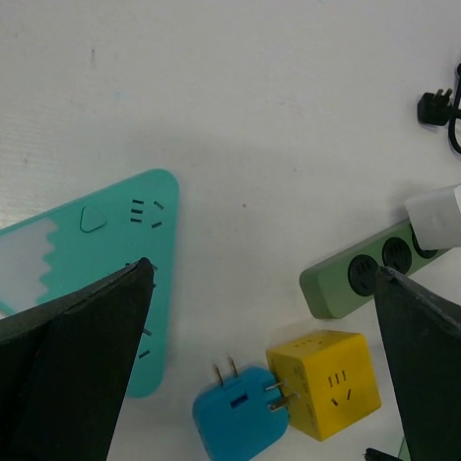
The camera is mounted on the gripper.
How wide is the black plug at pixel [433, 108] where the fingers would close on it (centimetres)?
Approx. 3.6 centimetres
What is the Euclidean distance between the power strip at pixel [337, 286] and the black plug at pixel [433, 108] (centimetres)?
Approx. 25.4 centimetres
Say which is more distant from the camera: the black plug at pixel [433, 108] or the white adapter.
The black plug
